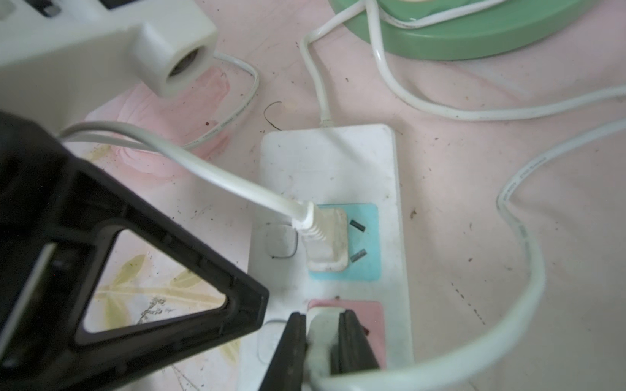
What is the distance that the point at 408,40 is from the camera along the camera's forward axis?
0.17 metres

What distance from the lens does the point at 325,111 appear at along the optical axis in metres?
0.18

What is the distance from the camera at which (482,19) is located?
149 millimetres

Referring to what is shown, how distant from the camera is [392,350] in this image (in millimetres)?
114

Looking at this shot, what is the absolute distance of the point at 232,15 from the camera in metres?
0.23

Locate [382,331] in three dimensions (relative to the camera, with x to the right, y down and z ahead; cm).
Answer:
(3.1, 5.6, 11.6)

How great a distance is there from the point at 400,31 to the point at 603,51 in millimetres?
128

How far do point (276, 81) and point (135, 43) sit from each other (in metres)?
0.12

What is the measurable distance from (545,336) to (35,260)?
0.648 ft

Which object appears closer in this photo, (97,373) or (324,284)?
(97,373)

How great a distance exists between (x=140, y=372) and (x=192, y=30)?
0.359ft

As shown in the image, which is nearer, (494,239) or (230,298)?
(230,298)

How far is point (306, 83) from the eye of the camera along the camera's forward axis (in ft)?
0.63

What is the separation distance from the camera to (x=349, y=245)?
124 mm

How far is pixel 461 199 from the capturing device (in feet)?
0.48

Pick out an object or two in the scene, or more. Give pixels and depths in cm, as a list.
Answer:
- white plug (320, 325): 8.7 cm
- pink socket (373, 311): 11.8 cm
- blue socket (368, 272): 12.1 cm

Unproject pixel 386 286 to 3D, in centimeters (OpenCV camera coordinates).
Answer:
(3.4, 3.9, 11.9)

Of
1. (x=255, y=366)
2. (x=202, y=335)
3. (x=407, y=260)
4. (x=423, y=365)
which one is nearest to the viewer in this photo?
(x=423, y=365)
